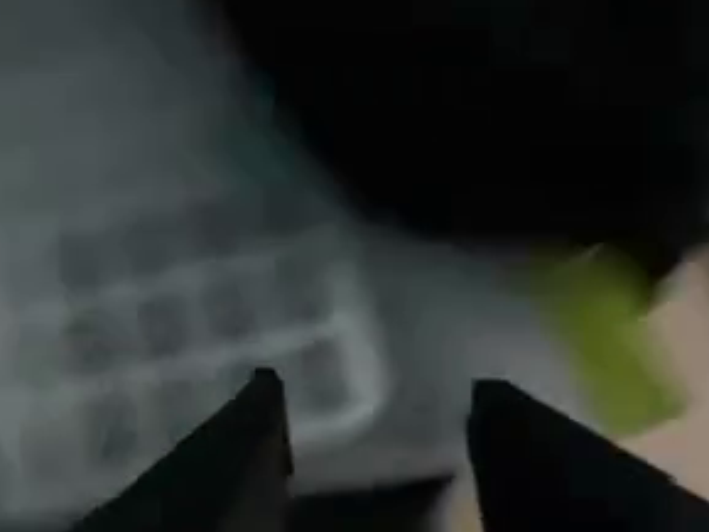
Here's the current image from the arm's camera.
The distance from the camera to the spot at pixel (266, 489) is 8.2 centimetres.
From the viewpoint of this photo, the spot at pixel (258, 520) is 7.7 centimetres away.
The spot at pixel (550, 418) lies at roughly 9.3 centimetres from the camera.
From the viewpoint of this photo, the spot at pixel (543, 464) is 8.1 centimetres away.
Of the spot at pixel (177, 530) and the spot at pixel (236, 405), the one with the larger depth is the spot at pixel (236, 405).
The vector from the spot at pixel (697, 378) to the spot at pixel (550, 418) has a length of 39.1 centimetres.
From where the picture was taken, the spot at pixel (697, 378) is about 44.6 centimetres away.
